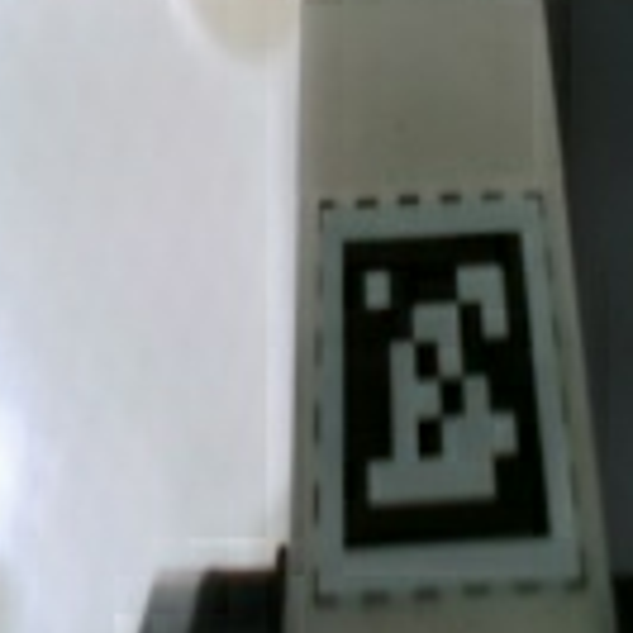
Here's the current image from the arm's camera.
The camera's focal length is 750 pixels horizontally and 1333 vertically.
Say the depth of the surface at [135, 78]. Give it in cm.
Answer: 18.4cm.
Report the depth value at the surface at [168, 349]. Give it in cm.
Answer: 20.8cm.
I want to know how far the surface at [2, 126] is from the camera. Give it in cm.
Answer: 18.5cm.
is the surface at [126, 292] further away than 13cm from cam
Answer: Yep.
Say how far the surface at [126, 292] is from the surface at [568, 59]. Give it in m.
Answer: 0.121m.
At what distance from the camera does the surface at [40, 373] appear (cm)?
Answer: 20.7cm.
